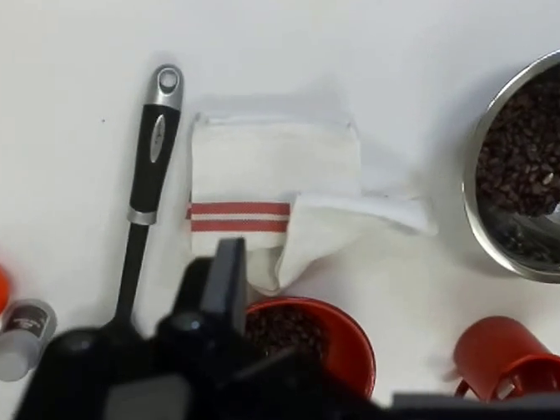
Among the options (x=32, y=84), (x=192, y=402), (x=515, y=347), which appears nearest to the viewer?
(x=192, y=402)

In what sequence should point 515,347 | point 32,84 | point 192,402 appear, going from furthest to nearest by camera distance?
point 515,347
point 32,84
point 192,402

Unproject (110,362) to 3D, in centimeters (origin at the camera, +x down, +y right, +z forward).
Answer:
(2.6, -2.9, 10.8)

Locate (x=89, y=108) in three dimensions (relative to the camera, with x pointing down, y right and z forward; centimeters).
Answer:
(-8.3, -15.4, 50.1)

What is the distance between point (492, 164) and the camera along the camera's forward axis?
1.740ft

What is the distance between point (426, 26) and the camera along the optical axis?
1.663ft

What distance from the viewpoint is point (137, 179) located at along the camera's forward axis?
502 mm

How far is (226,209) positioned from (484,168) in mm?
225

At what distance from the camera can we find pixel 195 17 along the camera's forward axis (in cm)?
48.7

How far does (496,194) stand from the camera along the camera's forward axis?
53.8cm

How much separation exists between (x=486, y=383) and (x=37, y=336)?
394 millimetres

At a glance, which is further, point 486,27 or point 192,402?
point 486,27

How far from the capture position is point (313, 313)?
556 millimetres

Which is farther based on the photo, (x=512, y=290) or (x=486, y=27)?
(x=512, y=290)

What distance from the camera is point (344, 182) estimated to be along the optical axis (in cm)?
50.3

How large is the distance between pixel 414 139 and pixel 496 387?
23.5cm

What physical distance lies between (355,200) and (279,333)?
0.15 metres

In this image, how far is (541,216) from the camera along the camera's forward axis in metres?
0.55

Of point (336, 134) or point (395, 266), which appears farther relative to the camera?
point (395, 266)

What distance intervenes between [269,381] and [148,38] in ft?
1.43

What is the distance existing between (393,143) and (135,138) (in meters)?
0.22

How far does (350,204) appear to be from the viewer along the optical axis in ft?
1.60

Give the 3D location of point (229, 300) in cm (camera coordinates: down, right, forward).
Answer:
(1.9, -1.0, 12.8)
